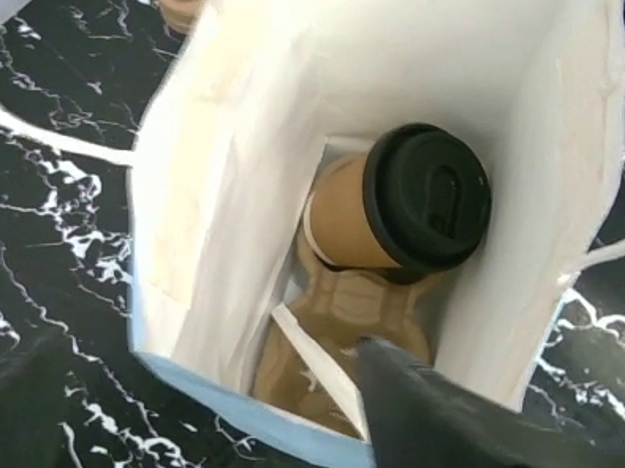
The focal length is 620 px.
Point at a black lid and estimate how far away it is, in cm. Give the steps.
Pixel: (428, 193)
Edges: (427, 125), (427, 272)
Apparent size = 272 - 125 = 147 px
Actual size ≈ 8.6 cm
Depth = focal length × actual size / apparent size = 620 × 8.6 / 147 = 36.3 cm
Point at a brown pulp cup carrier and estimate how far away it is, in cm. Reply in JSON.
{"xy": [350, 304], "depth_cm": 41.0}
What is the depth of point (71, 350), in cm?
47.8
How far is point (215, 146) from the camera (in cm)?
25.6
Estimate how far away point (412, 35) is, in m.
0.311
